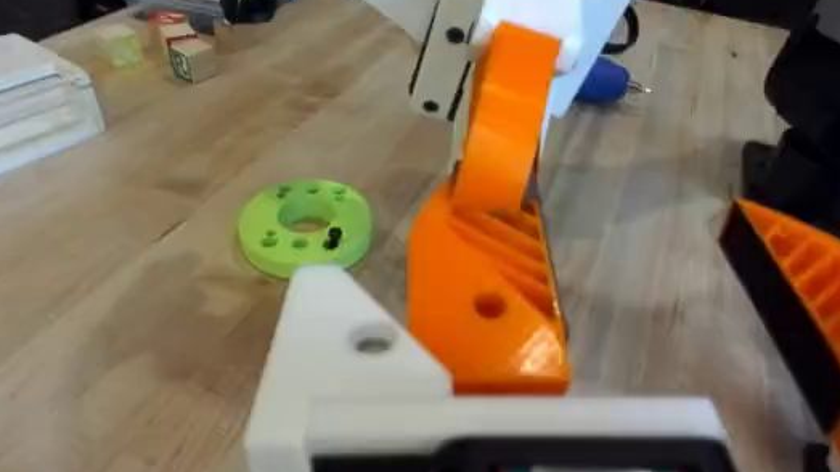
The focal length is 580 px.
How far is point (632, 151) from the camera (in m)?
0.54
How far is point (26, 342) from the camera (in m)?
0.32
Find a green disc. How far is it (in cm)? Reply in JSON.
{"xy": [304, 220], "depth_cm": 41.5}
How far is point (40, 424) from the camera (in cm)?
28.5
